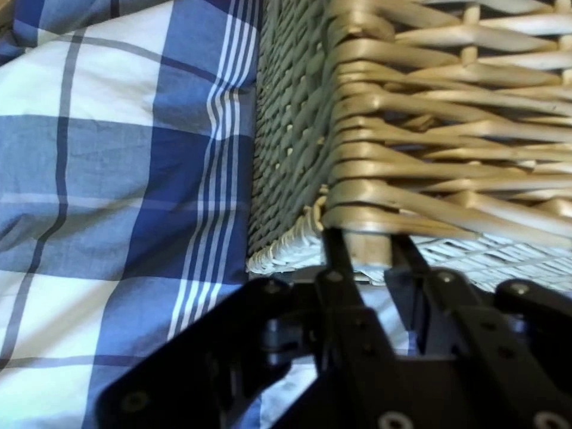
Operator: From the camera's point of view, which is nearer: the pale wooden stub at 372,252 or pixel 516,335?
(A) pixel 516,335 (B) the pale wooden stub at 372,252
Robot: (A)
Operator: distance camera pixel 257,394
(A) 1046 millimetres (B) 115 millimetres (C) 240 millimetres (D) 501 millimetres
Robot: (B)
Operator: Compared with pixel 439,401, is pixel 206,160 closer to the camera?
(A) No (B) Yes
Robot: (A)
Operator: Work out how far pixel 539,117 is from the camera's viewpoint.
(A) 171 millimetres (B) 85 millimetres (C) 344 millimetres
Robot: (A)
